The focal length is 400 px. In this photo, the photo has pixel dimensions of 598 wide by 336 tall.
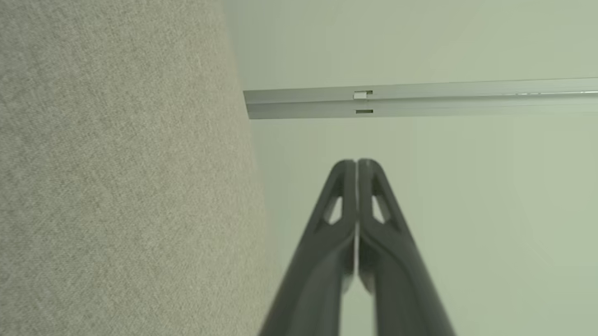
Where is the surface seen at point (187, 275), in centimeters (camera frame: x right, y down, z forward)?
(-7.9, 7.7, 30.3)

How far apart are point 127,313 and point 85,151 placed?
0.317 feet

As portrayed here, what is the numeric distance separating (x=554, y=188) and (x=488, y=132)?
21.0cm

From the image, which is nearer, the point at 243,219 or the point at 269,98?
the point at 243,219

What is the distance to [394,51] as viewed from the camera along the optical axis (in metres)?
0.712

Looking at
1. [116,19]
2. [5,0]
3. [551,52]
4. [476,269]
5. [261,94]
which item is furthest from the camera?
[476,269]

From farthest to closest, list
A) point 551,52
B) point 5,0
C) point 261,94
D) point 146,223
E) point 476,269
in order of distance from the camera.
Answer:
1. point 476,269
2. point 261,94
3. point 551,52
4. point 146,223
5. point 5,0

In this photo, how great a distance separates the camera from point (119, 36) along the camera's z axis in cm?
22.9

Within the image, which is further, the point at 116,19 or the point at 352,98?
the point at 352,98

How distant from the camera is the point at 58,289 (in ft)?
0.635

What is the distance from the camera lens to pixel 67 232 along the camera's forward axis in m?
0.197

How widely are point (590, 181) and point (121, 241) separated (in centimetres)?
90.1

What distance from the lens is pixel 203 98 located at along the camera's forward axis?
33.2cm

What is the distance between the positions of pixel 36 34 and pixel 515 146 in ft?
2.703

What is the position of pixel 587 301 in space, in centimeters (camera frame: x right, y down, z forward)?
(74.2, 34.5, 95.1)

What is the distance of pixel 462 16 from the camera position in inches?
25.72

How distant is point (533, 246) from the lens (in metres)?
0.902

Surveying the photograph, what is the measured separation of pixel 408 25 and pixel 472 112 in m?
0.222

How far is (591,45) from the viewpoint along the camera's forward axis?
632 millimetres

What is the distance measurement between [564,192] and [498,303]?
35.9cm

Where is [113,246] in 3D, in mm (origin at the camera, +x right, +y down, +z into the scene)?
(-98, 41, 227)

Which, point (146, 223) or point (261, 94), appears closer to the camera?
point (146, 223)

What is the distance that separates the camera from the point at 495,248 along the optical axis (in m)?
0.933
